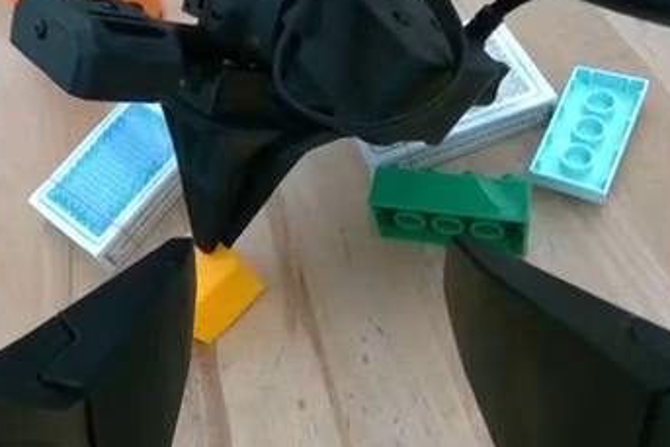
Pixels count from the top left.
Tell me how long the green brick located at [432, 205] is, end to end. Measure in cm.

6.3 centimetres

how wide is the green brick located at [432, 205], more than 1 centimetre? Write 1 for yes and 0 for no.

1

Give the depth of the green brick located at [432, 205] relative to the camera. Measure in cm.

25.9 centimetres

